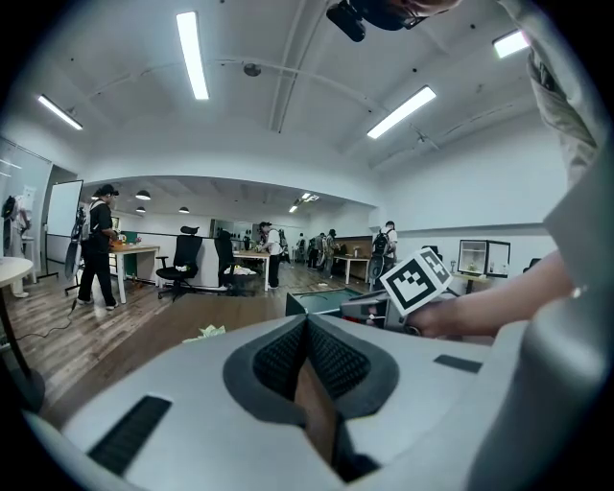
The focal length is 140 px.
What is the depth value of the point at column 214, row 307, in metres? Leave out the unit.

0.44

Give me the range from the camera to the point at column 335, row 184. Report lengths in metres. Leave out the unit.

3.06

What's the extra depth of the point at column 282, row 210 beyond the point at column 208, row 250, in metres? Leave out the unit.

3.01

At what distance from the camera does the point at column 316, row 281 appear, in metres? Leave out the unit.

3.98

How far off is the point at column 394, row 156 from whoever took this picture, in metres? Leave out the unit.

2.62

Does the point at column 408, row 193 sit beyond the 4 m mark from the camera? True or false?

false

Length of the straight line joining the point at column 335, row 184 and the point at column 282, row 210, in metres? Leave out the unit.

2.68

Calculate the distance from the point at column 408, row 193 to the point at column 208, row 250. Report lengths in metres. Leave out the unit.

4.17

